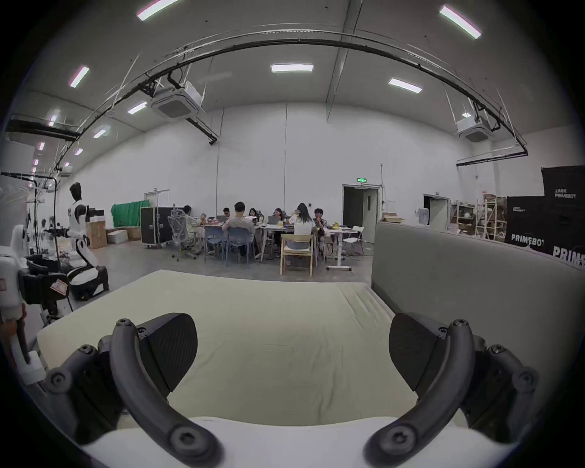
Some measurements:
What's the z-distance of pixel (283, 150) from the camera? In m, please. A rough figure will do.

5.82 meters

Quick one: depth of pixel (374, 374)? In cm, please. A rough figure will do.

45 centimeters

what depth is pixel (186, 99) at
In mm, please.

2257 millimeters

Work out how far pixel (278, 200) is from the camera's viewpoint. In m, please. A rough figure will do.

6.04 meters

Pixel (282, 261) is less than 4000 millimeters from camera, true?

yes

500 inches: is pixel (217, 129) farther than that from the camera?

no

